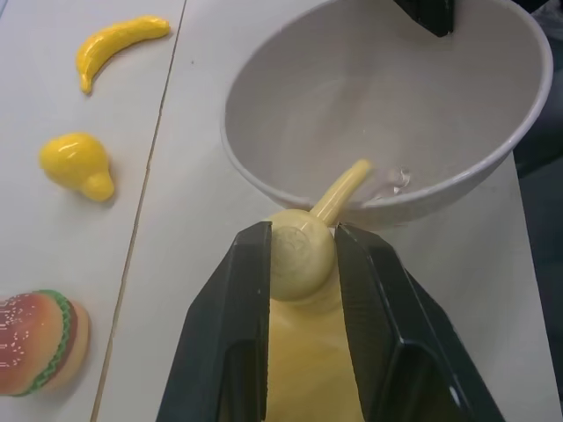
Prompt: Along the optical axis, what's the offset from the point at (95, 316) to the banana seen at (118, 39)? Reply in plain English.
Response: From the viewpoint, the banana seen at (118, 39) is farther than the point at (95, 316) by approximately 13.3 cm.

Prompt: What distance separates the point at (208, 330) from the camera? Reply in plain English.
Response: Along the camera's viewing axis, the point at (208, 330) is 6.1 cm out.

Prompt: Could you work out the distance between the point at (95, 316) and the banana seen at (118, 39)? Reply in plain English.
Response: The actual distance between the point at (95, 316) and the banana seen at (118, 39) is close to 33.5 cm.

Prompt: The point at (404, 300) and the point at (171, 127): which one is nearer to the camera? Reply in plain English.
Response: Checking the point at (404, 300) against the point at (171, 127), the one with less depth is the point at (404, 300).

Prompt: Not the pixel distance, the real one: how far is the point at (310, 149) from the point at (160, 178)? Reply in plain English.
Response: distance from the point at (310, 149) to the point at (160, 178) is roughly 18.5 cm

